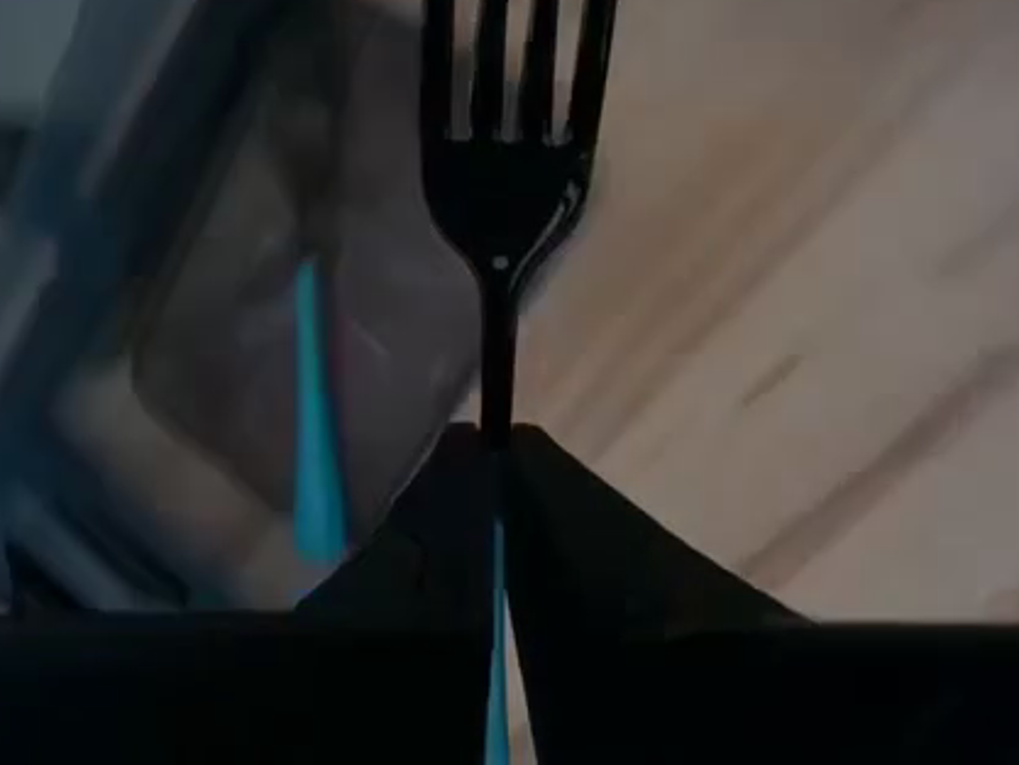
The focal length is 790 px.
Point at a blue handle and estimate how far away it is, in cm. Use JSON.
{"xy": [318, 480], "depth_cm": 29.1}
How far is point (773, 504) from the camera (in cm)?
24.7
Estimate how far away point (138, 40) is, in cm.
25.3
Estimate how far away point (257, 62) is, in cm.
27.1
